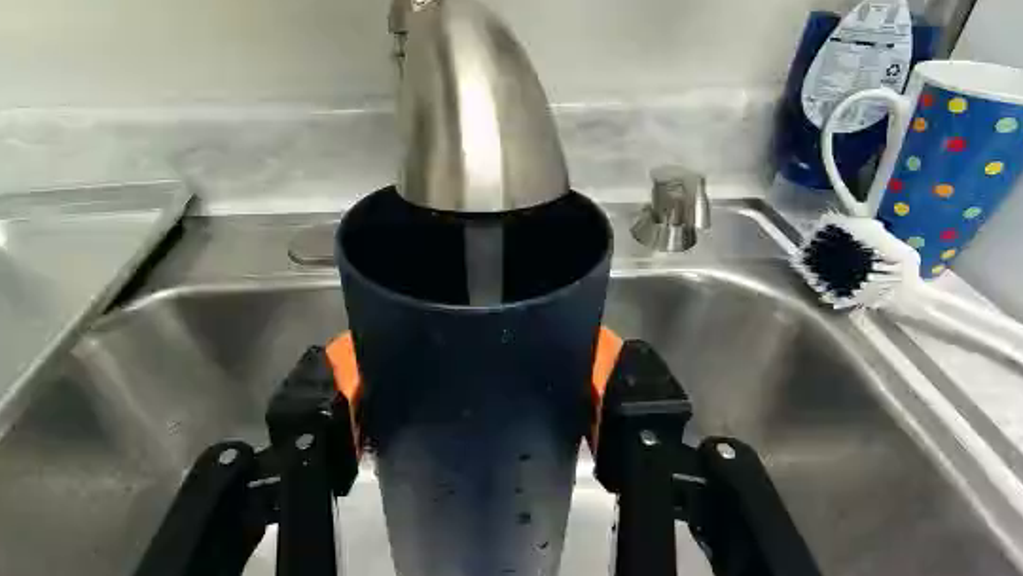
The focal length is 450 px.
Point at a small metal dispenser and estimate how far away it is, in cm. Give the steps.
Position in the image: (673, 205)
Edge pixels: (661, 251), (689, 170)
Span in pixels = sqrt((689 - 661)^2 + (251 - 170)^2) = 86 px
Physical span: about 6.8 cm
Distance from the camera = focal length * physical span / span in pixels = 450 * 6.8 / 86 = 35.6 cm
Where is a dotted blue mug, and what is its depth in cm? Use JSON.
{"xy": [974, 167], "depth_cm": 28.2}
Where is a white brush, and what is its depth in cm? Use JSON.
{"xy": [847, 264], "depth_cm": 30.5}
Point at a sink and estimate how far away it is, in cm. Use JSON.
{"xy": [756, 374], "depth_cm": 35.0}
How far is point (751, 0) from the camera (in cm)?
38.8
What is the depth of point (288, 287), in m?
0.36
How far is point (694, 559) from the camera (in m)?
0.37
